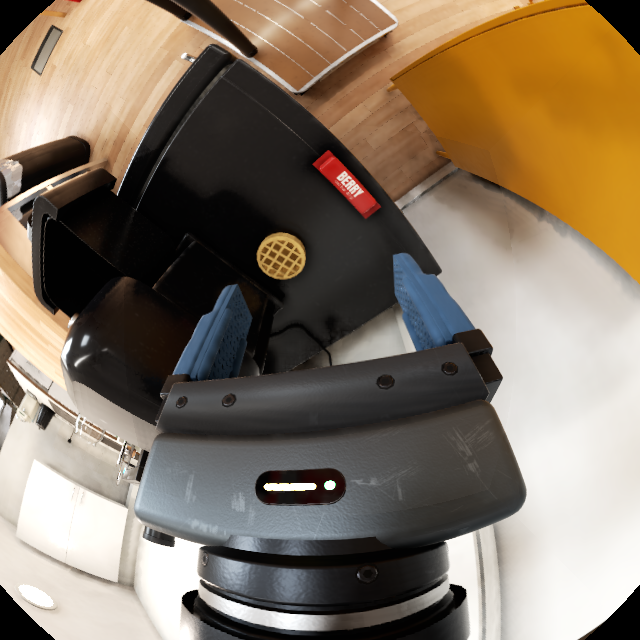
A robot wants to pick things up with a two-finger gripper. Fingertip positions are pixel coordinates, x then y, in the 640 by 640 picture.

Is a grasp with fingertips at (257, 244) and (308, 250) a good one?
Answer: Yes

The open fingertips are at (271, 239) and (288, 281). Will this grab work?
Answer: No

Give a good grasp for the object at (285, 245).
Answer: [[257, 247], [306, 261]]

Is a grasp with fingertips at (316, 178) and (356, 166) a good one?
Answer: Yes

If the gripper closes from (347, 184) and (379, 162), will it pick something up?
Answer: No

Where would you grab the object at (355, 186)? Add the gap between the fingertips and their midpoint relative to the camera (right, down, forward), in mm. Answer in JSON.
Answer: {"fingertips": [[335, 195], [361, 173]], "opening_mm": 53, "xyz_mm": [43, -204, 338]}

